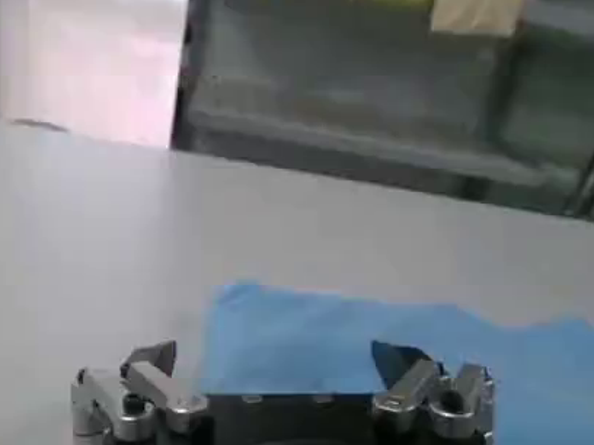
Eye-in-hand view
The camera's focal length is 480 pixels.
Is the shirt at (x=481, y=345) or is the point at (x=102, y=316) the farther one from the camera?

I think the shirt at (x=481, y=345).

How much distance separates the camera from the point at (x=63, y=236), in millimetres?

It's about 336 mm away.

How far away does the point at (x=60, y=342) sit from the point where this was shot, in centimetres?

Depth: 24.1 cm.

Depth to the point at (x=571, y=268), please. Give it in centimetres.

Maybe 52.1 cm.

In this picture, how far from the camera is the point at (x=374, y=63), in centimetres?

I'd say 145.5 cm.

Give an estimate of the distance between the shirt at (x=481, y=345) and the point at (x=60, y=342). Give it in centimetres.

Somewhere around 27.0 cm.

